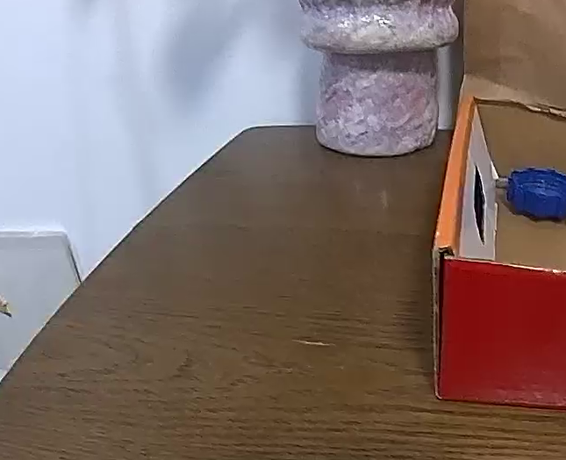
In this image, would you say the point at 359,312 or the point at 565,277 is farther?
the point at 359,312

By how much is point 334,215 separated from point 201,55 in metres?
0.313

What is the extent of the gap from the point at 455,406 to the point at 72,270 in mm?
724

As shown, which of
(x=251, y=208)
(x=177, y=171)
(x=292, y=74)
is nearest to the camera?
(x=251, y=208)

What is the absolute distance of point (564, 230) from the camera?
1.021ft

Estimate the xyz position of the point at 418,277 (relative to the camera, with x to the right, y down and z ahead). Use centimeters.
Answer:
(7.3, 2.6, 28.6)

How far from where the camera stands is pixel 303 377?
231 mm

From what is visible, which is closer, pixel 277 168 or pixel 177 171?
pixel 277 168

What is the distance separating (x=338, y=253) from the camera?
1.048 feet

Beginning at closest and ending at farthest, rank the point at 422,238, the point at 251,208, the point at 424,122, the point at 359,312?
the point at 359,312, the point at 422,238, the point at 251,208, the point at 424,122

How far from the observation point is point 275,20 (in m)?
0.533

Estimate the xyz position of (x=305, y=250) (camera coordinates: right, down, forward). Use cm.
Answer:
(1.4, 1.2, 32.6)

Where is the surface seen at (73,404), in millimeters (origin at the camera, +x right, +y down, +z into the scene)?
(-105, 76, 239)

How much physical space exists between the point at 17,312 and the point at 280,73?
664 millimetres

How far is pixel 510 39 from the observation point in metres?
0.412

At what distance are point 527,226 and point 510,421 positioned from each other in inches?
6.54

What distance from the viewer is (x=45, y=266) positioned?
82.1 centimetres

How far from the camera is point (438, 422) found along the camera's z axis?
195mm

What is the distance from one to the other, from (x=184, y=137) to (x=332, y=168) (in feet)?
0.858

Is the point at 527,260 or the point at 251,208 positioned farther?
the point at 251,208

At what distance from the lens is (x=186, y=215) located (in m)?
0.396

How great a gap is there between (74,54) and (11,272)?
410mm

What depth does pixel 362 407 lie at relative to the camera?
210mm
